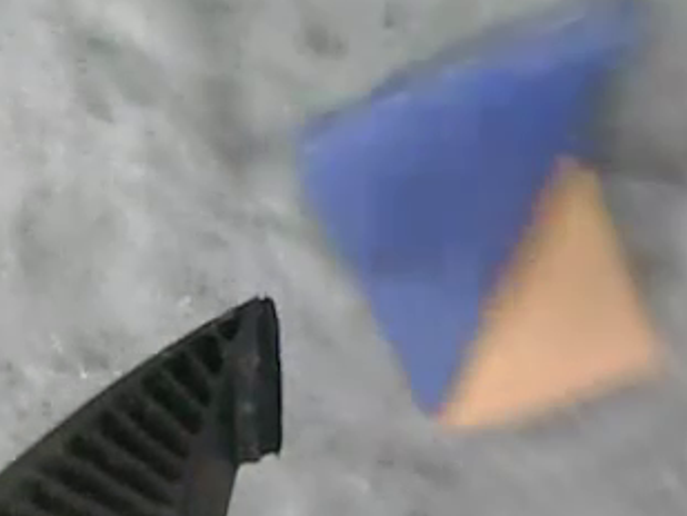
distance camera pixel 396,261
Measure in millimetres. Around 147 millimetres.
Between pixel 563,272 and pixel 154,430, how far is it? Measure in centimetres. They're about 6.5 centimetres apart.
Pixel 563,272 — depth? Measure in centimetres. Approximately 14.6 centimetres.
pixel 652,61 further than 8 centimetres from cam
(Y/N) Y
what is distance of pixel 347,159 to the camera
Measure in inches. 5.5 inches.
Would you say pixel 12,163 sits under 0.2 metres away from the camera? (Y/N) Y
